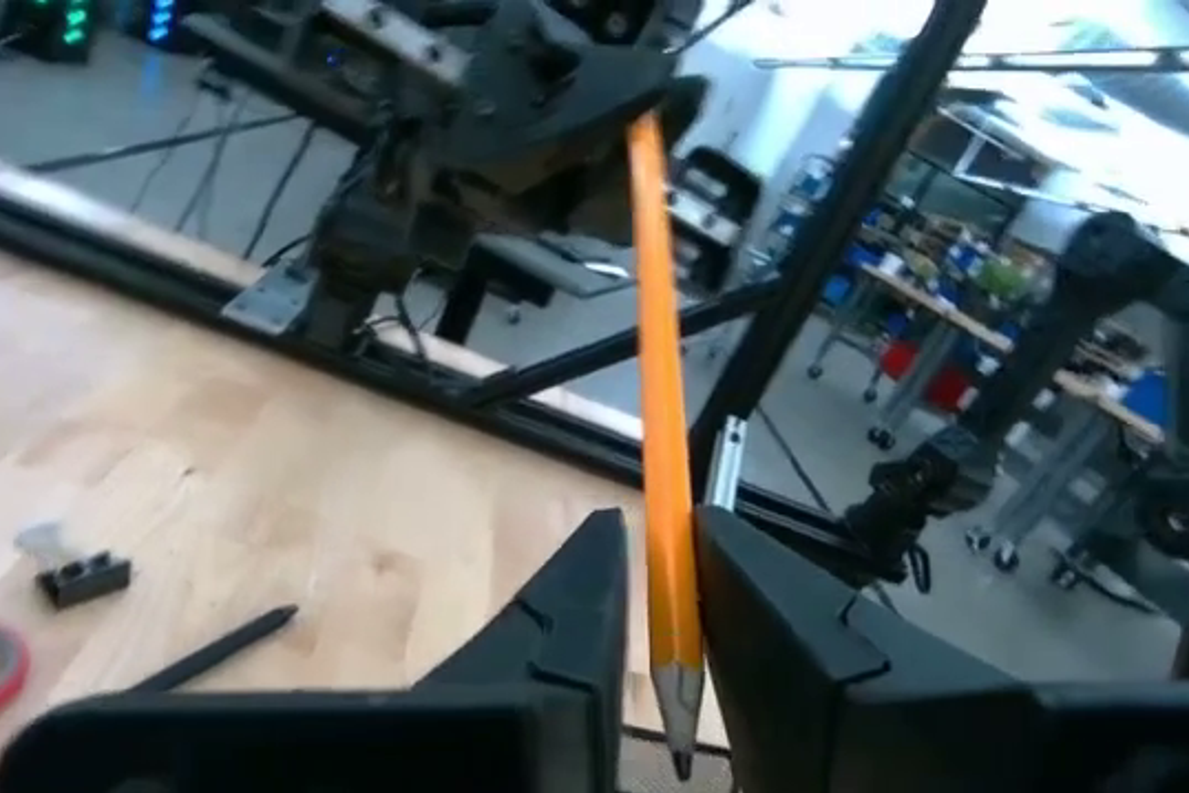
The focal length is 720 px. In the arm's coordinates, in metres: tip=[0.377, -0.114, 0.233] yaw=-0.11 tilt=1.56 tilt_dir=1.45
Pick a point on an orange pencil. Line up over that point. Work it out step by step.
Orange pencil: at (657, 445)
Going straight down, the gripper lands at: (651, 529)
Offset right in the picture: about -0.004 m
Offset up in the picture: about 0.008 m
Picture right, in the arm's axes = (cos(yaw), sin(yaw)) = (cos(-0.11), sin(-0.11)) = (0.994, -0.110)
Picture up, in the arm's axes = (-sin(yaw), cos(yaw)) = (0.110, 0.994)
Move = offset right * picture right + offset up * picture up = -0.004 * (0.994, -0.110) + 0.008 * (0.110, 0.994) = (-0.003, 0.008) m
Goal = tip + move = (0.377, -0.114) + (-0.003, 0.008) = (0.374, -0.106) m
Distance to move = sqrt((-0.003)^2 + 0.008^2) = 0.009 m
Lined up before moving (within 0.02 m)? 0.009 < 0.02, so yes
